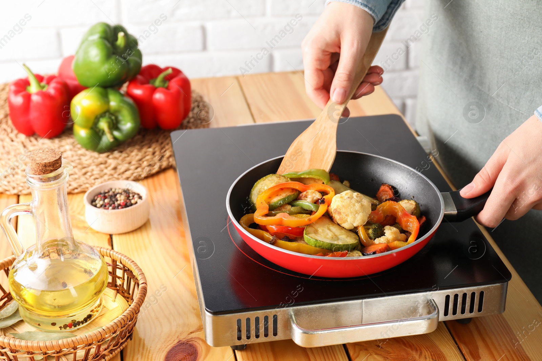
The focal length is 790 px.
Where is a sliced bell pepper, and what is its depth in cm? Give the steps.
Location: (277, 241)
Opposite edges: (239, 223), (327, 253)
Span in pixels = √((327 - 239)² + (253 - 223)²) = 93 px
Actual span ≈ 9.0 cm
Depth = focal length · actual span / span in pixels = 790 · 9.0 / 93 = 76.5 cm
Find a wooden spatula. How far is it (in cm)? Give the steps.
Location: (326, 125)
Opposite edges: (282, 174), (386, 28)
Span in pixels = √((386 - 282)² + (174 - 28)²) = 179 px
Actual span ≈ 20.1 cm
Depth = focal length · actual span / span in pixels = 790 · 20.1 / 179 = 88.7 cm
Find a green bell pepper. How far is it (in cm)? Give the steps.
Location: (103, 118)
Opposite edges: (71, 114), (139, 123)
Span in pixels = √((139 - 71)² + (123 - 114)²) = 69 px
Actual span ≈ 9.2 cm
Depth = focal length · actual span / span in pixels = 790 · 9.2 / 69 = 105.3 cm
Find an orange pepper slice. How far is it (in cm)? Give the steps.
Location: (286, 216)
Opposite edges: (254, 212), (334, 195)
Span in pixels = √((334 - 254)² + (212 - 195)²) = 82 px
Actual span ≈ 8.4 cm
Depth = focal length · actual span / span in pixels = 790 · 8.4 / 82 = 80.9 cm
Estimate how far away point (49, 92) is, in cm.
105.6
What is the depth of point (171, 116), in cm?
109.5
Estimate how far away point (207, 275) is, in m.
0.76
